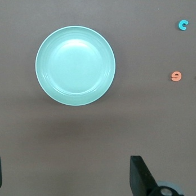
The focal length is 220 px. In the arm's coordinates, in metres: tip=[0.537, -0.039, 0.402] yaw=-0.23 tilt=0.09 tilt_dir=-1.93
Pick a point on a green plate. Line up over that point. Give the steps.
Green plate: pixel (75, 66)
Spot straight below the gripper: (77, 74)
Error right in the picture ≈ -0.005 m
Error up in the picture ≈ 0.023 m
Picture right, in the arm's axes = (cos(yaw), sin(yaw)) = (cos(-0.23), sin(-0.23)) = (0.974, -0.228)
Picture up, in the arm's axes = (-sin(yaw), cos(yaw)) = (0.228, 0.974)
Move = error right × picture right + error up × picture up = -0.005 × (0.974, -0.228) + 0.023 × (0.228, 0.974) = (0.000, 0.024) m
New position = tip + move = (0.537, -0.039) + (0.000, 0.024) = (0.537, -0.015) m
Distance to move = √(0.000² + 0.024²) = 0.024 m
Already lined up (within 0.02 m)? 0.024 ≥ 0.02, so no
